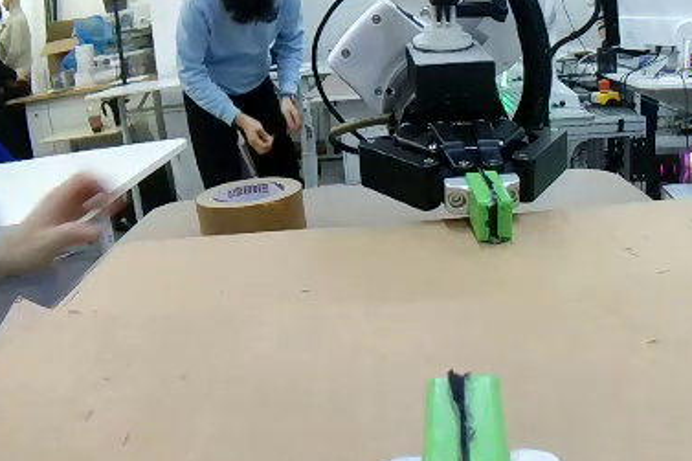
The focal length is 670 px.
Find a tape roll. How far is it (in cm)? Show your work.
Location: (246, 206)
Edge pixels: (197, 210), (303, 202)
Apparent size = √((303 − 197)² + (210 − 202)²) = 106 px
Actual size ≈ 10.4 cm
Depth = focal length × actual size ÷ apparent size = 670 × 10.4 ÷ 106 = 65.7 cm
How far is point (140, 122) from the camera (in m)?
4.136
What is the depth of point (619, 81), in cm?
244.8
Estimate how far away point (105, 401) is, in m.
0.177
